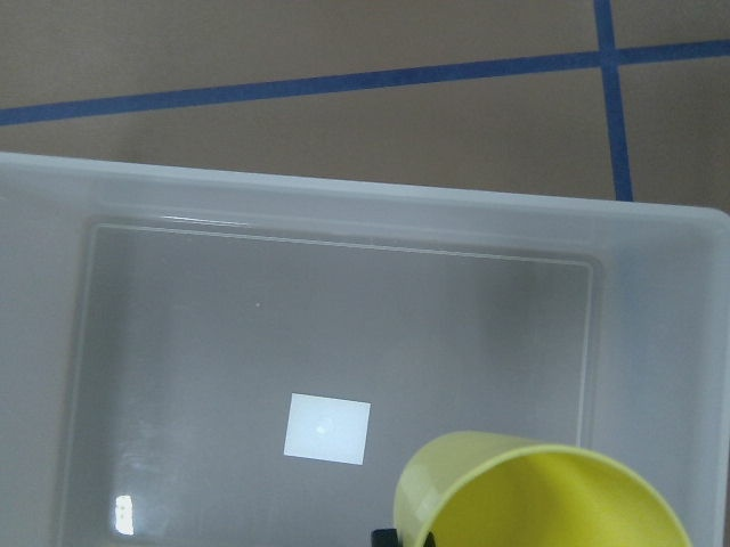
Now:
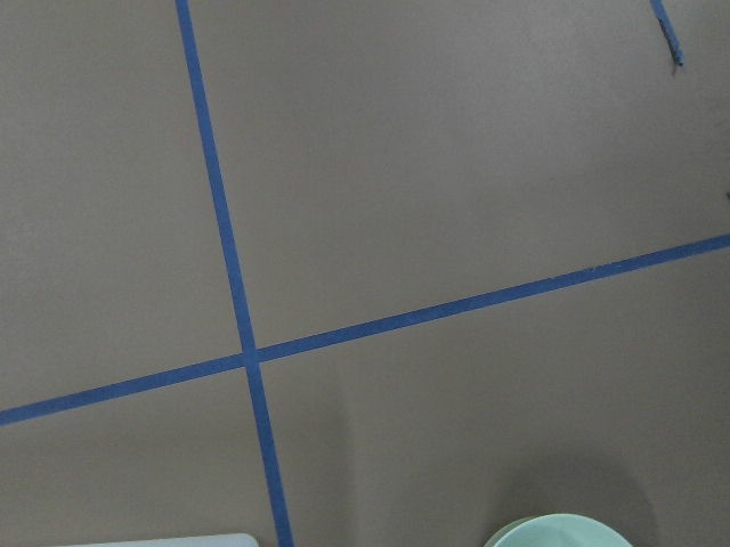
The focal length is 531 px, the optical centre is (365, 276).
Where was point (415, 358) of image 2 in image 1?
out of view
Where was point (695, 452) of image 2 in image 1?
out of view
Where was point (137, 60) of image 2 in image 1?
out of view
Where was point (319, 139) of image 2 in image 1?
out of view
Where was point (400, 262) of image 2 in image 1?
out of view
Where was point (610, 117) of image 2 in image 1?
out of view
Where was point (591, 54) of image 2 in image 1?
out of view
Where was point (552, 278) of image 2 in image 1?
out of view
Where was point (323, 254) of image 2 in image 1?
out of view
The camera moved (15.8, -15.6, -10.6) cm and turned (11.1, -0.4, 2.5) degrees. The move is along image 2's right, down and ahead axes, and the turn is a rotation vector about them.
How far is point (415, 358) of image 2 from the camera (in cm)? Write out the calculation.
Same point in image 1: out of view, so can't triangulate
Estimated depth ≈ 38.5 cm
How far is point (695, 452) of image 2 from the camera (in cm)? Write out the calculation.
Same point in image 1: out of view, so can't triangulate
Estimated depth ≈ 37.9 cm
